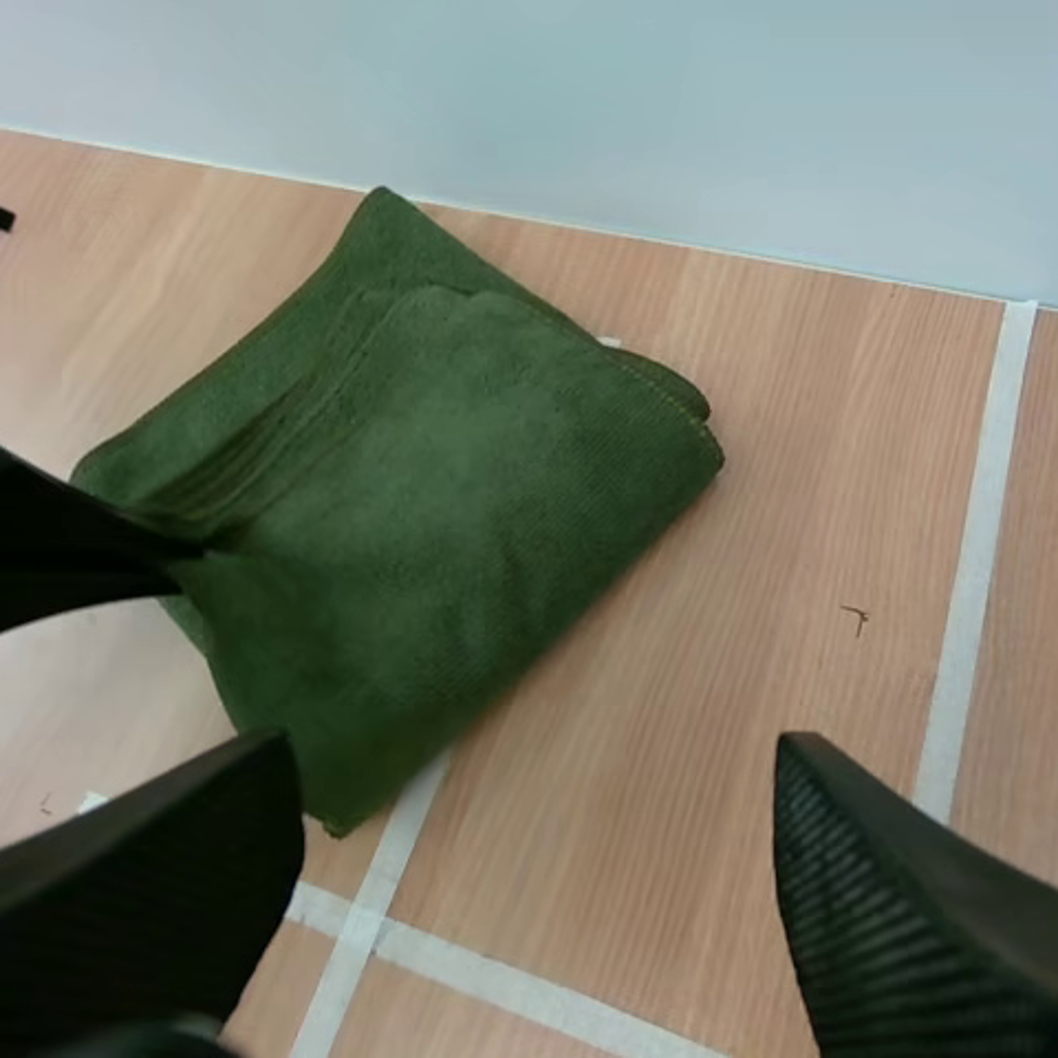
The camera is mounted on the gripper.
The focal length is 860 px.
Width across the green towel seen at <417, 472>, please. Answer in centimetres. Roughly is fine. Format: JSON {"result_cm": 18}
